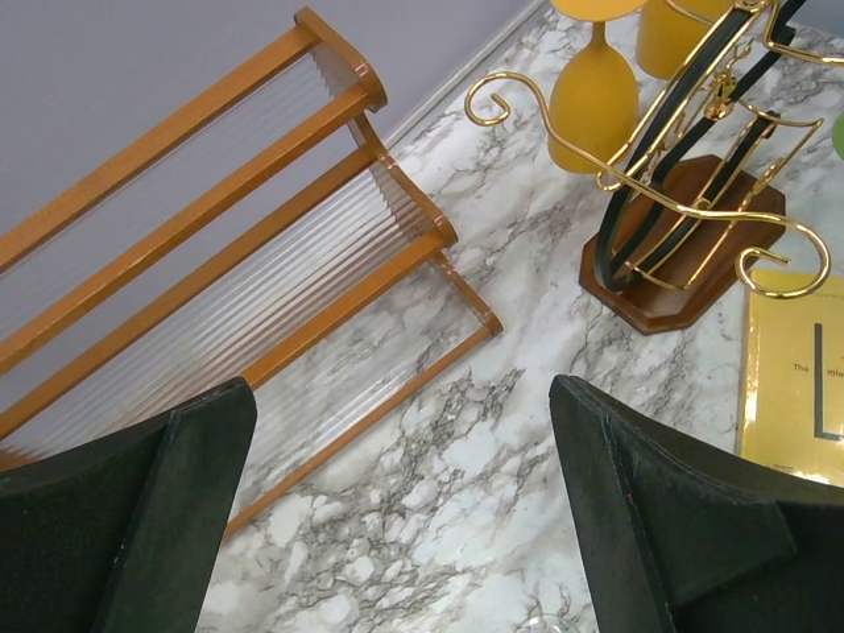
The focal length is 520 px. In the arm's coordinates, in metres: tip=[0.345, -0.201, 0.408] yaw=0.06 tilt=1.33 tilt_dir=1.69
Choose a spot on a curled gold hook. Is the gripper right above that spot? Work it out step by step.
Curled gold hook: pixel (702, 214)
Going straight down, the gripper lands at: (512, 516)
Error right in the image ~ 0.139 m
Error up in the image ~ 0.134 m
Image right, in the arm's axes = (cos(yaw), sin(yaw)) = (cos(0.06), sin(0.06)) = (0.998, 0.060)
Image up, in the arm's axes = (-sin(yaw), cos(yaw)) = (-0.060, 0.998)
Move = error right * image right + error up * image up = 0.139 * (0.998, 0.060) + 0.134 * (-0.060, 0.998) = (0.131, 0.142) m
Target = tip + move = (0.345, -0.201) + (0.131, 0.142) = (0.476, -0.059) m
Distance to move = sqrt(0.131**2 + 0.142**2) = 0.193 m
Lined up (within 0.02 m)? 0.193 >= 0.02, so no
